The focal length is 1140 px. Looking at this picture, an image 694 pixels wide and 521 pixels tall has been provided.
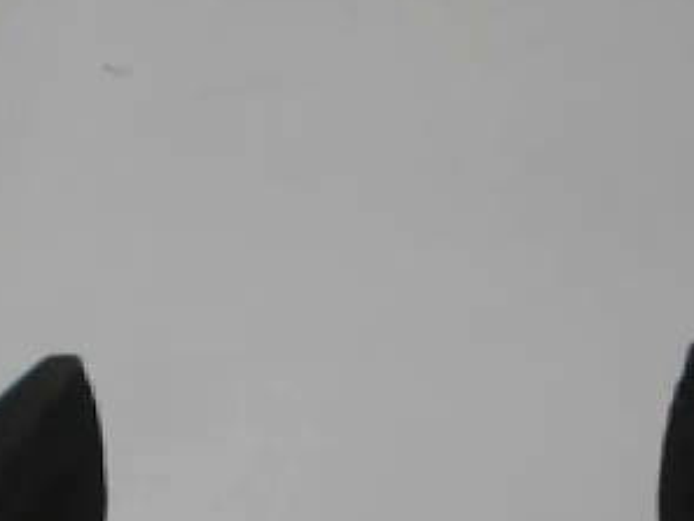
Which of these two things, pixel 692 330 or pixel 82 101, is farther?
pixel 82 101

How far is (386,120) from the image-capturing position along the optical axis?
0.45 metres

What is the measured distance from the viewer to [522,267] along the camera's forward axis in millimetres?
406

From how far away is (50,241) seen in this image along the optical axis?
1.381 feet

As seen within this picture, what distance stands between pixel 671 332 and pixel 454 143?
0.364 ft

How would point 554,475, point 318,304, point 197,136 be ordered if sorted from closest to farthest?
point 554,475 < point 318,304 < point 197,136

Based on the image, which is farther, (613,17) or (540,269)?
(613,17)

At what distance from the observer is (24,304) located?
406 mm

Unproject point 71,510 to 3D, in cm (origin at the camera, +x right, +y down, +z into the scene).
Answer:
(-2.6, 2.3, 11.0)

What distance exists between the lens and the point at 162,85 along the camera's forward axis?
0.46 meters

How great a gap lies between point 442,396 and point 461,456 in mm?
22

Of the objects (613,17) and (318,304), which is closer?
(318,304)

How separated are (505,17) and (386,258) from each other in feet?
0.43

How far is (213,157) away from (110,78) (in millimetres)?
62

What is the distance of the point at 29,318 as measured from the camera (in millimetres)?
403

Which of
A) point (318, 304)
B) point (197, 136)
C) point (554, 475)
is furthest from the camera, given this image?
point (197, 136)

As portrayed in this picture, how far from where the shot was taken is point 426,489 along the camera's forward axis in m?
0.36

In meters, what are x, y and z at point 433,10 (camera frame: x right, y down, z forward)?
(0.037, -0.106, 0.481)

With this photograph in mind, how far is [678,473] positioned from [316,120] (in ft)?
1.13

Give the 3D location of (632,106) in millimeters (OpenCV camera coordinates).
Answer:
(113, -61, 446)

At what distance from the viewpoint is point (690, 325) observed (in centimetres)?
38.9

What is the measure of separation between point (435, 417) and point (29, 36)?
24.1 cm

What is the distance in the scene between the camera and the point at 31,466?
0.327ft
